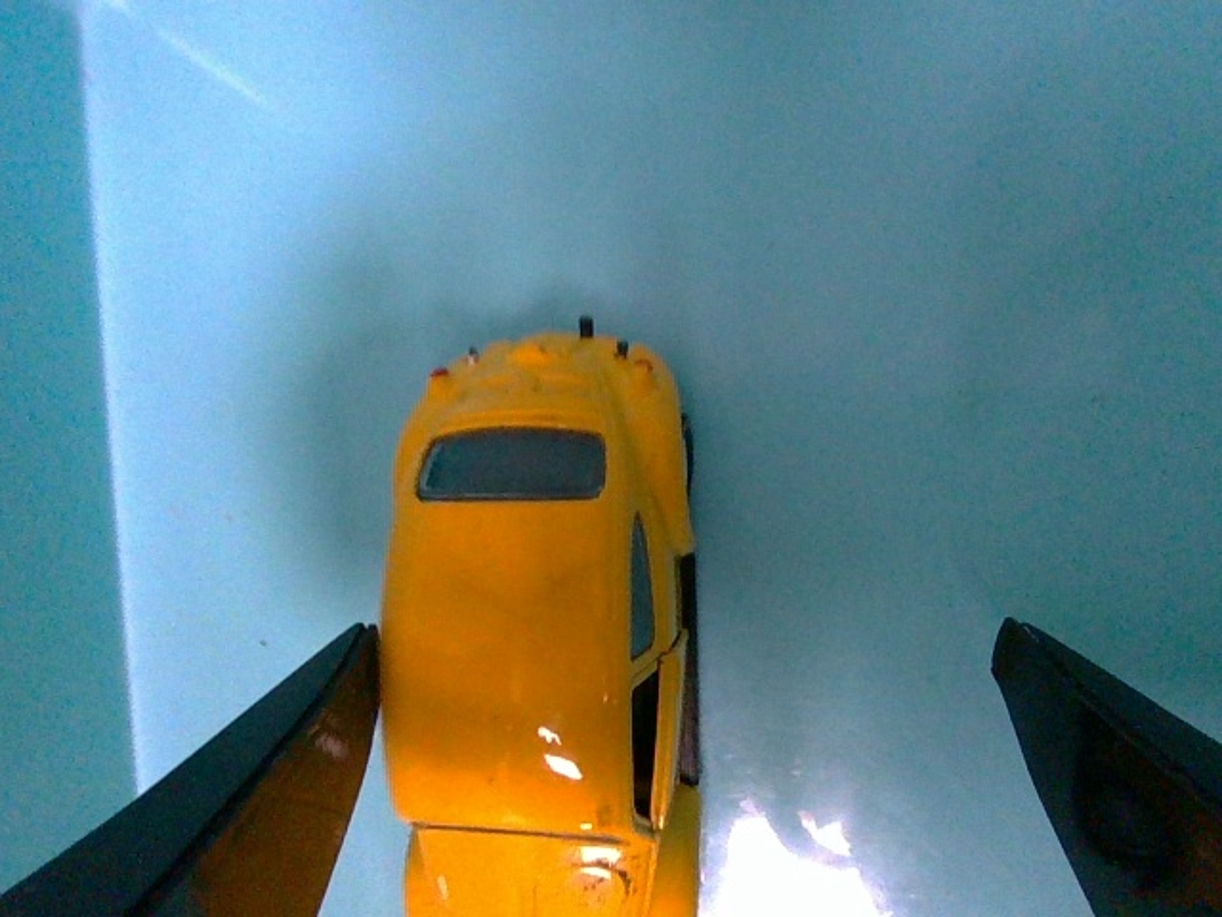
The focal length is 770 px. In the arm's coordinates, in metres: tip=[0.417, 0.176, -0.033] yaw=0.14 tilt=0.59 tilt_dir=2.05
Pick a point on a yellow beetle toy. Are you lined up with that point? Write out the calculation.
Yellow beetle toy: at (526, 650)
Spot straight below the gripper: (677, 630)
Error right in the image ≈ -0.015 m
Error up in the image ≈ 0.000 m
Image right, in the arm's axes = (cos(yaw), sin(yaw)) = (cos(0.14), sin(0.14)) = (0.990, 0.140)
Image up, in the arm's axes = (-sin(yaw), cos(yaw)) = (-0.140, 0.990)
Move = error right · image right + error up · image up = -0.015 · (0.990, 0.140) + 0.000 · (-0.140, 0.990) = (-0.015, -0.002) m
Goal = tip + move = (0.417, 0.176) + (-0.015, -0.002) = (0.402, 0.174) m
Length of the move = √((-0.015)² + (-0.002)²) = 0.015 m
Lined up (within 0.02 m)? 0.015 < 0.02, so yes
